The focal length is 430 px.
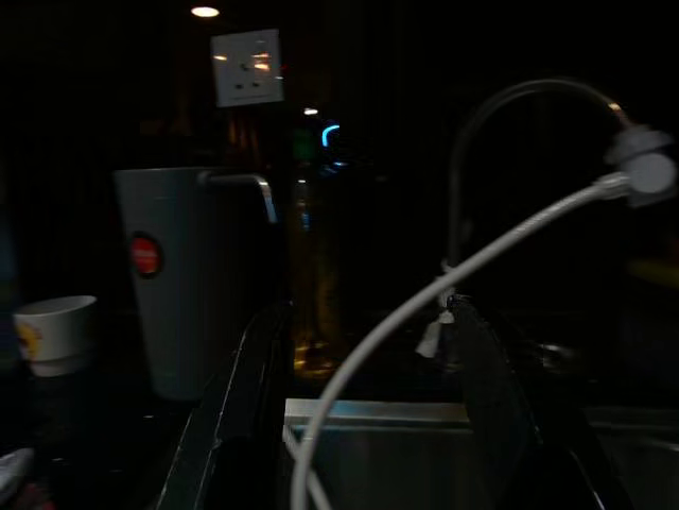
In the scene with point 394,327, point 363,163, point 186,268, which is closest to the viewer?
point 394,327

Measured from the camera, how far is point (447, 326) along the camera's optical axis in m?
0.455

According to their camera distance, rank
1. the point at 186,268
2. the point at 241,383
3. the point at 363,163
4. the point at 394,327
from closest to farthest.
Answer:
the point at 241,383 → the point at 394,327 → the point at 186,268 → the point at 363,163

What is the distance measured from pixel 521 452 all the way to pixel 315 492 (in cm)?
41.0

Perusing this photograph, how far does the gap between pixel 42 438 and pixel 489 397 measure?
468mm

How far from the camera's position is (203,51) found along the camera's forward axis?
52.2 centimetres

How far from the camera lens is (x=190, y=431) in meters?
0.066

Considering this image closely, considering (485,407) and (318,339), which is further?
(318,339)

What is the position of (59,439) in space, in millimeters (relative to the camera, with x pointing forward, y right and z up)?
(397, -262, -181)

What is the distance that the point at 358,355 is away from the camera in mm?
347

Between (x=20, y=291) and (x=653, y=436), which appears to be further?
(x=20, y=291)

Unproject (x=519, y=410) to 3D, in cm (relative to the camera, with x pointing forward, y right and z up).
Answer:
(7.1, 2.9, -2.7)

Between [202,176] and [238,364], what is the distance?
0.361 m

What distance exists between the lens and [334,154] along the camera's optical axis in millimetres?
520

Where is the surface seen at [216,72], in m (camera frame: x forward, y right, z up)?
(0.524, -0.153, 0.208)

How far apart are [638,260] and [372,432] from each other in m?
0.334

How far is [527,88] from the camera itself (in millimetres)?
384

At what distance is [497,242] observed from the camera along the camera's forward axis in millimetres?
354

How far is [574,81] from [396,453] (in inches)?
15.12

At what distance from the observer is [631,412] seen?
42.0cm

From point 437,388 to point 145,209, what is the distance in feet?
1.156

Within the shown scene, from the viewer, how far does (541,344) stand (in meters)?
0.497

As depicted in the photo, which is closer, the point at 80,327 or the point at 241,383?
the point at 241,383
